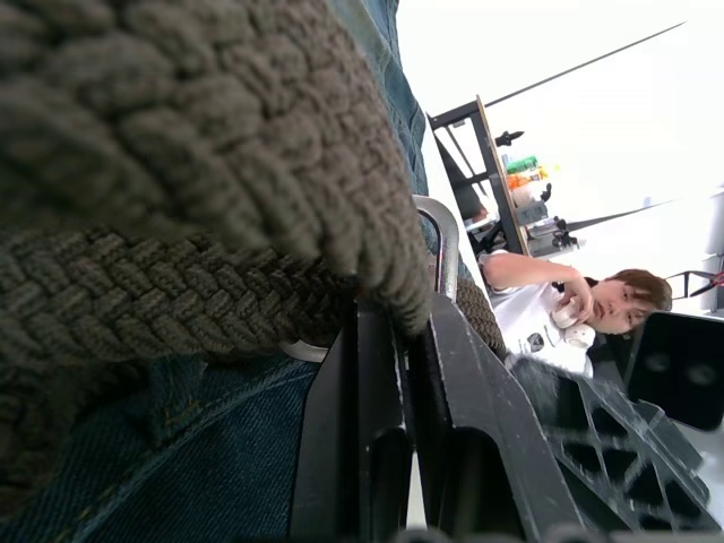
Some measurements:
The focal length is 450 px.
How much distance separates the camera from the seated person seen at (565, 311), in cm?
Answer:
About 112.2 cm from the camera.
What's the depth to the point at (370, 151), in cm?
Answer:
Close to 6.5 cm.
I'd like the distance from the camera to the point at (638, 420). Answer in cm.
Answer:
Maybe 13.5 cm.
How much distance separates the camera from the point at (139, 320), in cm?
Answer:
Maybe 6.8 cm.
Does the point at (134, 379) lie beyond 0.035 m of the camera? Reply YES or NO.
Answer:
YES
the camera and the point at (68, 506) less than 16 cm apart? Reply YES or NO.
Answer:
YES
